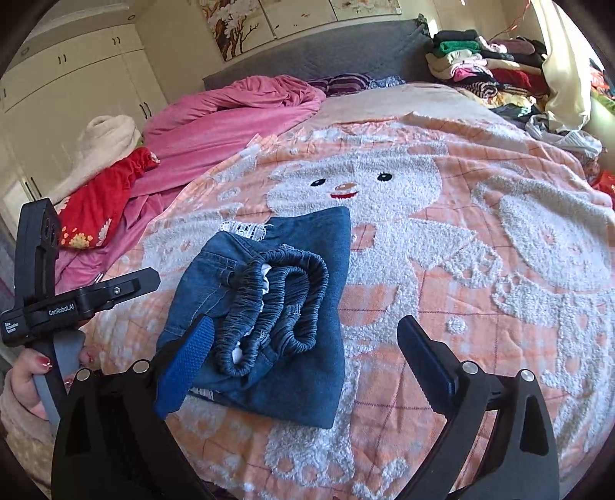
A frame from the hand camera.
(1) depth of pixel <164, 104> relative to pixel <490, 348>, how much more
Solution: 77.6 in.
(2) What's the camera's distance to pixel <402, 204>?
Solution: 11.3 in.
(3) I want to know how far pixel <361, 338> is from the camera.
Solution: 7.0 in.
